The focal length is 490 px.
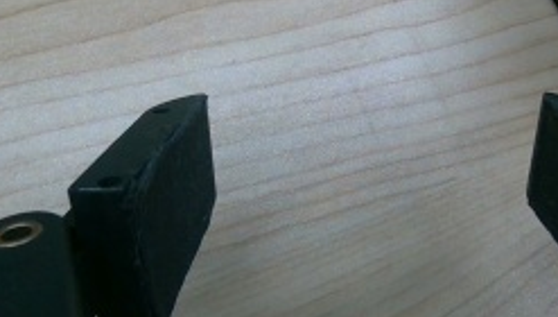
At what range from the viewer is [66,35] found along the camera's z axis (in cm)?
14.0

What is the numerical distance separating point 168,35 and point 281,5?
0.107 ft

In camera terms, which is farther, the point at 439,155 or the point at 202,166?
the point at 439,155

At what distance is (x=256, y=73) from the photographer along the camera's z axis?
13.3 centimetres

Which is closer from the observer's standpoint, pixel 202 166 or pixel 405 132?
pixel 202 166

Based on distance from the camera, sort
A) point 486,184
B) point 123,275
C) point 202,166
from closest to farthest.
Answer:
point 123,275 < point 202,166 < point 486,184

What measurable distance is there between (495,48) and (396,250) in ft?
0.218

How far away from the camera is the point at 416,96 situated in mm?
129

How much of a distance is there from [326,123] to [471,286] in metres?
0.053

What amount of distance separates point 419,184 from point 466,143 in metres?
0.018

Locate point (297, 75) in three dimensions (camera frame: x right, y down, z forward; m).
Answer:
(0.005, -0.022, 0.133)

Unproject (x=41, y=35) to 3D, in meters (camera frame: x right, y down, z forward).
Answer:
(-0.063, -0.034, 0.140)

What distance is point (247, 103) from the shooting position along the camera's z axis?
5.12 inches

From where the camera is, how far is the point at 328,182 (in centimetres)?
12.1

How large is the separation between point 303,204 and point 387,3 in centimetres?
6.6

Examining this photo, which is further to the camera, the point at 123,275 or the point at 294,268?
the point at 294,268

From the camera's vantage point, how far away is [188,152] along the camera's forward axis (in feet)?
0.297

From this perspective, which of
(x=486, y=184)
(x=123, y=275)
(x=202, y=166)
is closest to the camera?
(x=123, y=275)

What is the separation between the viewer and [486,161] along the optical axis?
0.399ft

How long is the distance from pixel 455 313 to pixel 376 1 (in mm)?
89

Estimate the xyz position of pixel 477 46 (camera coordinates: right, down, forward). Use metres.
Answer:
(0.057, -0.032, 0.134)

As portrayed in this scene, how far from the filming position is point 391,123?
0.127 metres

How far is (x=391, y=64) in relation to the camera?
133 millimetres
